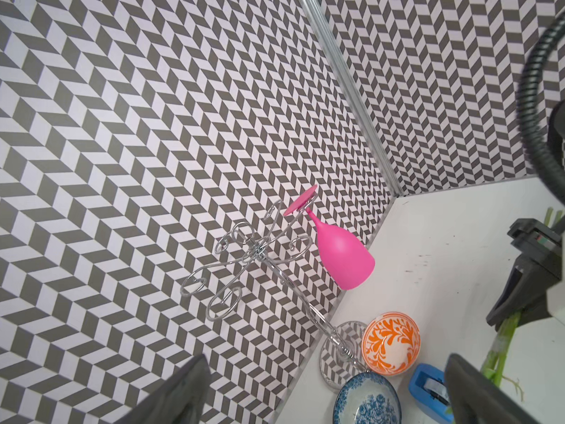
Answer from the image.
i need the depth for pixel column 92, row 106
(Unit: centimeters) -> 42.2
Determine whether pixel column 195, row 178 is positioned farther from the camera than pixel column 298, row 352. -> Nope.
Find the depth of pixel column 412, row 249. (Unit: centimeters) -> 58.2
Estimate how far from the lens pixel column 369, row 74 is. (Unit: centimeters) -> 68.1
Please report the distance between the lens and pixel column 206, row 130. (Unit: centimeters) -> 51.3
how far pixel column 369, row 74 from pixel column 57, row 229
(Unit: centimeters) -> 75.4
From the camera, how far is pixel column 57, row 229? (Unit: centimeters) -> 38.7
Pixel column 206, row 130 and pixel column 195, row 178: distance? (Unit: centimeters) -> 9.6
